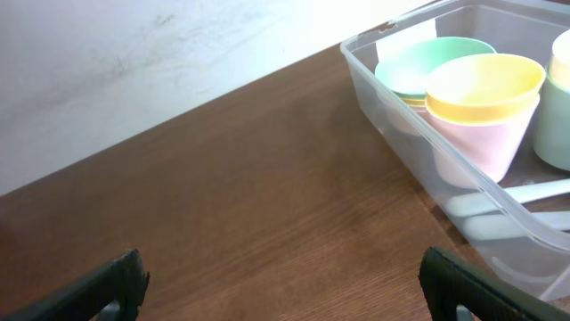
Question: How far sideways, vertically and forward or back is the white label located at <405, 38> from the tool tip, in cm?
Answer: Estimate: 15.3 cm to the right, 5.1 cm up and 33.1 cm forward.

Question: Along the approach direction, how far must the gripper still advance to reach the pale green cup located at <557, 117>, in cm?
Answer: The pale green cup located at <557, 117> is 14.4 cm ahead.

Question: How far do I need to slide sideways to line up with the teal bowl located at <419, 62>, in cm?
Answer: 16.7 cm to the right, approximately.

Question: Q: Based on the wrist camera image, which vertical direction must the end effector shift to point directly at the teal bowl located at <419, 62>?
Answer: Up, in its own frame.

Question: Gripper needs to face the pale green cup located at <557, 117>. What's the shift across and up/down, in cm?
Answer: That's 21.0 cm to the right and 0.5 cm up.

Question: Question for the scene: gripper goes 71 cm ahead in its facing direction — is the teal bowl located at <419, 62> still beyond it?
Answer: no

